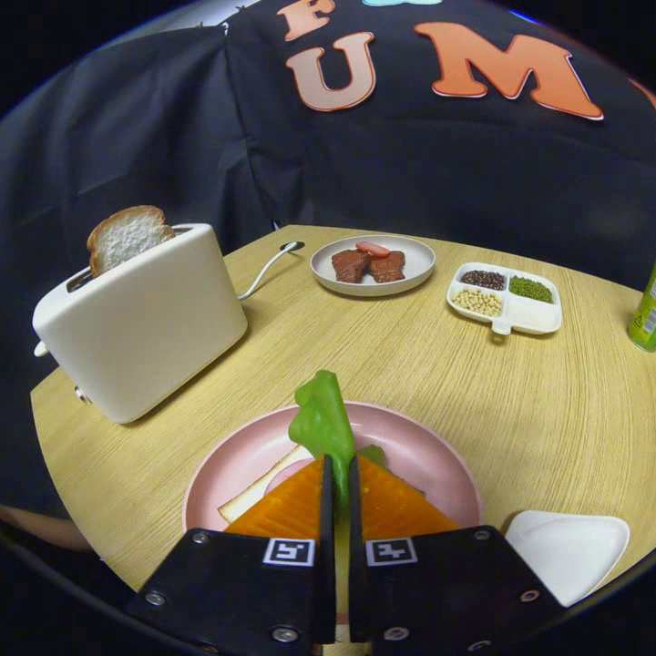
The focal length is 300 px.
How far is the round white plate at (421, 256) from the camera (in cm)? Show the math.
Real span ≈ 19.7 cm
Edge pixels: (312, 269), (434, 262)
Apparent span = √((434 - 312)² + (269 - 262)²) = 122 px
Depth = focal length · real span / apparent span = 300 · 19.7 / 122 = 48.4 cm
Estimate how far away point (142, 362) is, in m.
0.24
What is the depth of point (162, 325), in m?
0.25
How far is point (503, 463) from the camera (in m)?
0.19
